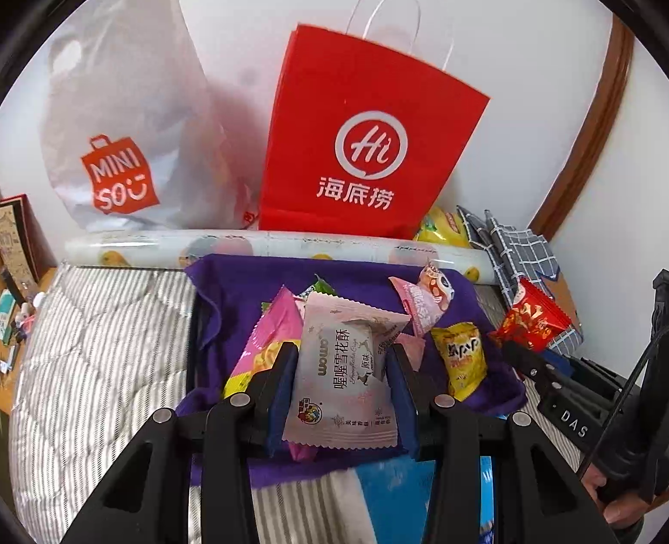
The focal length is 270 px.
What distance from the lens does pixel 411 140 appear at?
269mm

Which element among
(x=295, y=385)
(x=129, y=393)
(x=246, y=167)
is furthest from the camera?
(x=246, y=167)

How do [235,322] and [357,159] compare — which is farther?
[357,159]

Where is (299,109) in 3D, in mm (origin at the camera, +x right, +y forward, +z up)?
(-37, 232, 165)

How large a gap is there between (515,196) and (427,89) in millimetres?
445

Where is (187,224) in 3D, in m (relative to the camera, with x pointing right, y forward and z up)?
(-0.165, 0.262, 0.054)

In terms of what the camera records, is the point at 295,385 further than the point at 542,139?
No

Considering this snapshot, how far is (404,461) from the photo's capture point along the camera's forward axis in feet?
0.455

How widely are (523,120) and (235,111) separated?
0.535 m

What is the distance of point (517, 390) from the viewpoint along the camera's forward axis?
224mm

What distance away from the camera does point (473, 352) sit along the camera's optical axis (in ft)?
0.753

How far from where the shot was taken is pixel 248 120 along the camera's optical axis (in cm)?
32.3

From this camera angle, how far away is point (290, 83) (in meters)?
0.209

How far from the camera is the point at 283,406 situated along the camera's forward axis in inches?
3.32

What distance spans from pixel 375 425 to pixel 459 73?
485 millimetres

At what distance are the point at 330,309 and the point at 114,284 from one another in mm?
269

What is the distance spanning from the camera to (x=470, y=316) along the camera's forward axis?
31.4 centimetres

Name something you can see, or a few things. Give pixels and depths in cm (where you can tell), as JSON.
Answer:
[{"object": "pale pink snowflake-crisp packet", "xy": [344, 369], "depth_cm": 11.7}, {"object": "yellow packet", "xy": [460, 360], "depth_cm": 23.4}, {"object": "white Miniso bag", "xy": [122, 131]}, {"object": "purple cloth", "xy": [234, 299], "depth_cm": 25.8}, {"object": "pink panda packet", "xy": [423, 299], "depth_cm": 28.0}]
